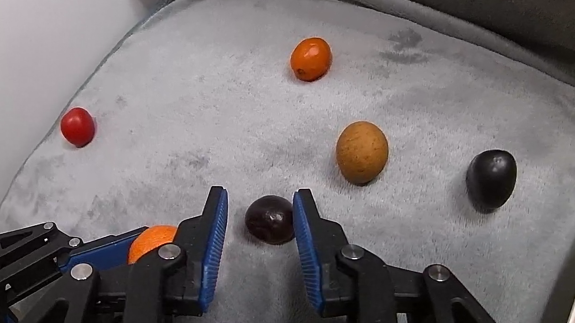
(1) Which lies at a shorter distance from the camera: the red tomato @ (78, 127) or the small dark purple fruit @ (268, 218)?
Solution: the small dark purple fruit
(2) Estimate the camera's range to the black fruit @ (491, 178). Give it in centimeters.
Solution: Around 8.8 cm.
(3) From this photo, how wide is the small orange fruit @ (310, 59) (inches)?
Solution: The small orange fruit @ (310, 59): about 1.1 in.
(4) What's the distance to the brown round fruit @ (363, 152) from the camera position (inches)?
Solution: It's 4.7 in away.
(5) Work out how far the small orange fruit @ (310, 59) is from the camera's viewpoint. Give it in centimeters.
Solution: Roughly 17.0 cm from the viewpoint.
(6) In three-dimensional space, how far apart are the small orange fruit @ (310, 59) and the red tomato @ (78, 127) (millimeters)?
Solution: About 196 mm, straight-line.
